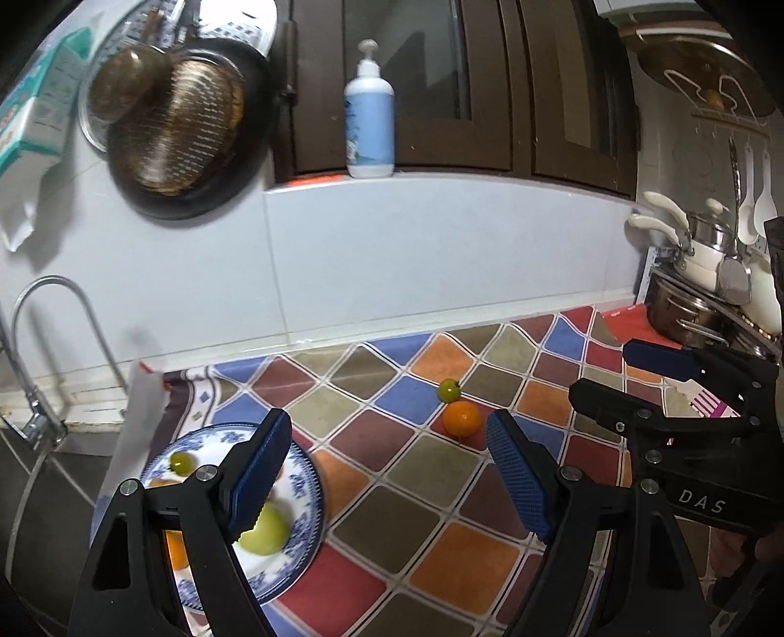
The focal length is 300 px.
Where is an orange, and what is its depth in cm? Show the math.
Location: (461, 416)
Edge pixels: (443, 425), (479, 413)
Size in pixels = sqrt((479 - 443)^2 + (425 - 413)^2) = 38 px
Physical size: about 3.7 cm
Distance = focal length * physical size / size in pixels = 300 * 3.7 / 38 = 29.2 cm
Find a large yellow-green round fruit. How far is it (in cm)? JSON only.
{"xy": [270, 531], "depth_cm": 17.3}
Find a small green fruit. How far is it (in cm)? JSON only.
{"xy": [450, 392], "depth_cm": 32.8}
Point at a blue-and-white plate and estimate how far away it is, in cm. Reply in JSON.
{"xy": [298, 494], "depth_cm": 22.9}
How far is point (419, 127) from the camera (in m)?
0.346
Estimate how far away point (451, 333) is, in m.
0.398
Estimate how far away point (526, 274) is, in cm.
42.1
